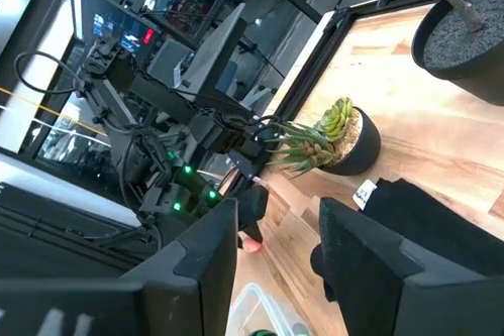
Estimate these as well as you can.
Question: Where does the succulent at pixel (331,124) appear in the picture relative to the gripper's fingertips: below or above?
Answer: above

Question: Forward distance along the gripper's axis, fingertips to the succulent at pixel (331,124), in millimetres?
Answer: 349 millimetres

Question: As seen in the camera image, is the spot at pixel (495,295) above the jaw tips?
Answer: no

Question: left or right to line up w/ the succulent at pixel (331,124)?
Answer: right

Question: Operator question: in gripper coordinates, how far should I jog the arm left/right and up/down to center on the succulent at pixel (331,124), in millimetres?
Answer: 100 millimetres right, 66 millimetres down

